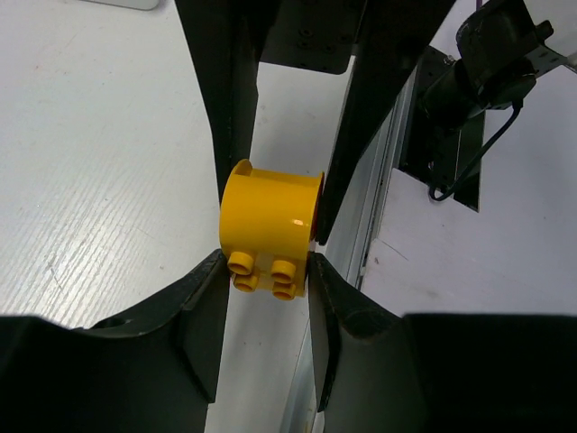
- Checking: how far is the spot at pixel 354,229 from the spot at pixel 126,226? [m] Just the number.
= 0.213
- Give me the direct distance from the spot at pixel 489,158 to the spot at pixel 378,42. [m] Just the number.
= 0.433
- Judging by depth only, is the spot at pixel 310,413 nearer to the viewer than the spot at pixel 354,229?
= Yes.
